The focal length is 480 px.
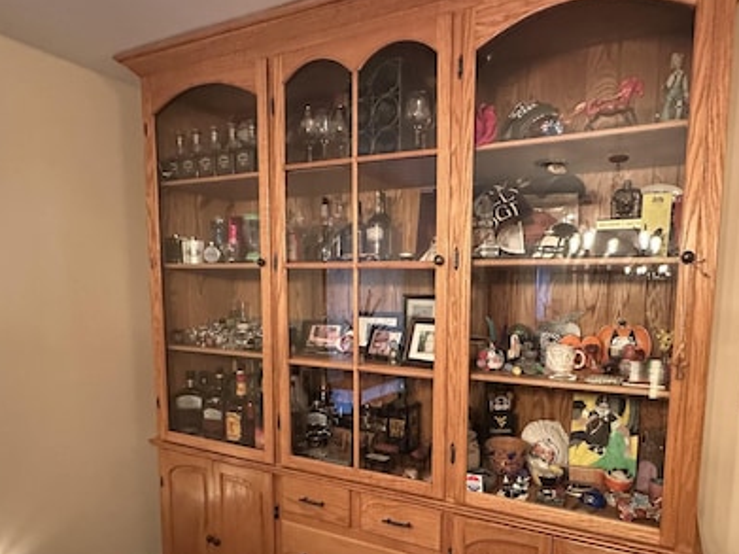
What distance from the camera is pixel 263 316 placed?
1.90 meters

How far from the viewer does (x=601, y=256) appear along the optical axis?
4.45 feet

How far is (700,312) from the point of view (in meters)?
1.09

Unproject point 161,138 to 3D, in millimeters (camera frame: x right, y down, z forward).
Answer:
(-833, -548, 2264)

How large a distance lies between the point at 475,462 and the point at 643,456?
0.53 metres

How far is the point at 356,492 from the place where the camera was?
5.35ft

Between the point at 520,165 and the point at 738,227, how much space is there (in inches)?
28.8

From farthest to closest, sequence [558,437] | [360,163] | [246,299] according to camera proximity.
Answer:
[246,299] > [360,163] > [558,437]

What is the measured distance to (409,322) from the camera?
171 centimetres

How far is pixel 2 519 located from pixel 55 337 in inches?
29.2

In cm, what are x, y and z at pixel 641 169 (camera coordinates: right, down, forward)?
(82, -32, 136)

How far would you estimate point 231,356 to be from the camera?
6.95 ft

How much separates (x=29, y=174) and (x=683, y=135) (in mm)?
2382

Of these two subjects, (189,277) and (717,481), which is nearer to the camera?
(717,481)

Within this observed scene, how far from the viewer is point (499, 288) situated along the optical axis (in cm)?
154

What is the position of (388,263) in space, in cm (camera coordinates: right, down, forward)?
(8, -3, 165)

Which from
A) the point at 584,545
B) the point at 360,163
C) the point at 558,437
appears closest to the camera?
the point at 584,545

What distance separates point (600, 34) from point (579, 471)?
134 cm

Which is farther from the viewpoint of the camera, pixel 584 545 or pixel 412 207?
pixel 412 207

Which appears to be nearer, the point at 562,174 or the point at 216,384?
the point at 562,174

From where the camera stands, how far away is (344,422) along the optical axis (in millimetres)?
1758

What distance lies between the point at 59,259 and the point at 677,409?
2.43m

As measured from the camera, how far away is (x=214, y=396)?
2.18m
